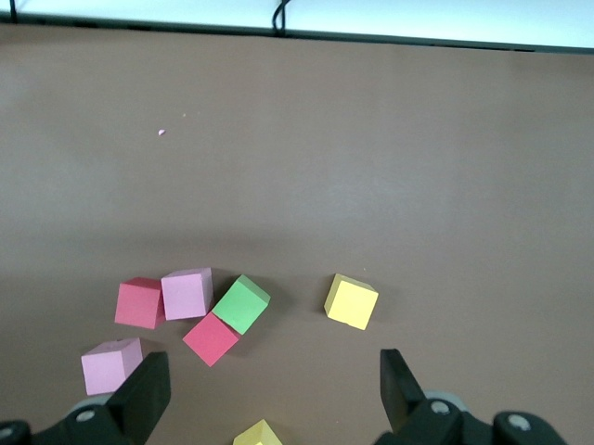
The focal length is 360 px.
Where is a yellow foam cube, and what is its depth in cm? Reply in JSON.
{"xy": [349, 305], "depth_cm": 51.8}
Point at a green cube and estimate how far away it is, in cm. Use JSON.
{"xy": [244, 301], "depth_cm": 52.3}
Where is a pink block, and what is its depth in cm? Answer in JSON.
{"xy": [211, 338], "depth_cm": 52.4}
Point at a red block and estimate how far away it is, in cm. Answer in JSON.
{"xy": [141, 310], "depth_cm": 52.4}
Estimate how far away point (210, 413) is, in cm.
59.0
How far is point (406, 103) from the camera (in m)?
0.571
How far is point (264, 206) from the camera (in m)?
0.578
